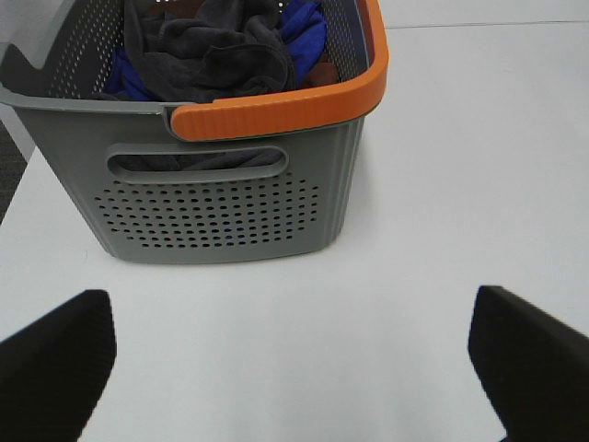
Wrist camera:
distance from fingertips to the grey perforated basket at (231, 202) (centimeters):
23.1
